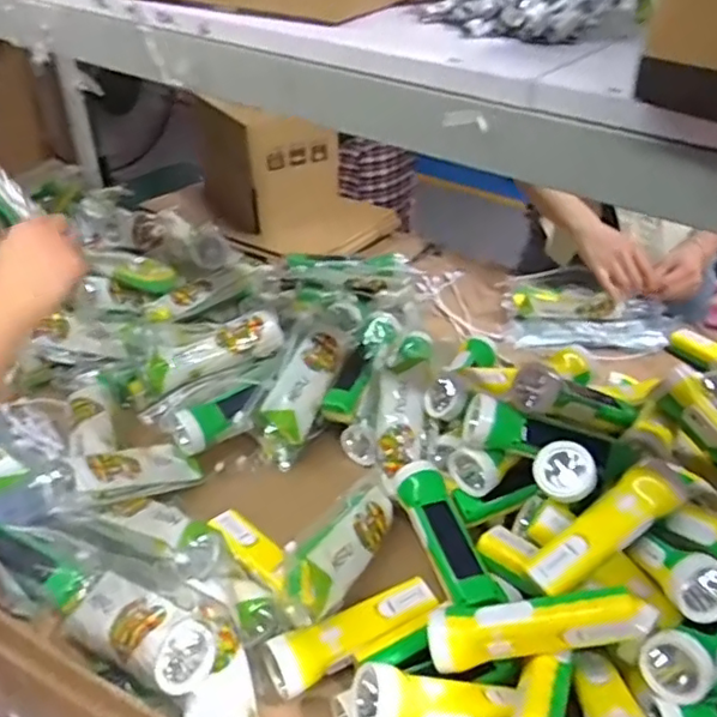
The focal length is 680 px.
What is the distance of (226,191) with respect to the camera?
1.254m

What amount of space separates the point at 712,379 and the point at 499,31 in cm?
54.5

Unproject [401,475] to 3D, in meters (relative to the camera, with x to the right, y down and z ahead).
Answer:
(0.046, 0.126, 0.735)

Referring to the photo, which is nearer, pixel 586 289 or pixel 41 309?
pixel 41 309

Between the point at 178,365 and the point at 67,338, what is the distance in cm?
18.5

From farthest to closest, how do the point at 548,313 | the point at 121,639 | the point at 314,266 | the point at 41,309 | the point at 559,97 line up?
the point at 548,313 → the point at 314,266 → the point at 41,309 → the point at 121,639 → the point at 559,97

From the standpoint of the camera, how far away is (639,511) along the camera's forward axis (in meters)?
0.603

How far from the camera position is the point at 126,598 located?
23.85 inches

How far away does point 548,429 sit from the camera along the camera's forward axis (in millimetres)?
683

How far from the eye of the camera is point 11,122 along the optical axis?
132.9 centimetres

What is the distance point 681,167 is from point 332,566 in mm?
444

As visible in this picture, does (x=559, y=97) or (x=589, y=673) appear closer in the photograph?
(x=559, y=97)

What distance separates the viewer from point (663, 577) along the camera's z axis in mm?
590

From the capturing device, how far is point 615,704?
529mm

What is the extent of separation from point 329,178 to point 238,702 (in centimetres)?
92.4

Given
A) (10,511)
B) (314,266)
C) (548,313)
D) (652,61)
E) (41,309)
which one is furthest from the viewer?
(548,313)

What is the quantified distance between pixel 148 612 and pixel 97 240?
23.33 inches

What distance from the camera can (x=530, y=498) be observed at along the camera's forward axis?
2.317 feet

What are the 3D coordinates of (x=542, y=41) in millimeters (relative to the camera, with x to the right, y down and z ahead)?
(122, -210, 450)

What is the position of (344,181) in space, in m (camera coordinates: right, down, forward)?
(-0.027, -0.360, 1.395)

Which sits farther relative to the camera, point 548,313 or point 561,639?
point 548,313

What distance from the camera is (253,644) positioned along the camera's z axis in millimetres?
636

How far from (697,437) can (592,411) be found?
0.382 ft
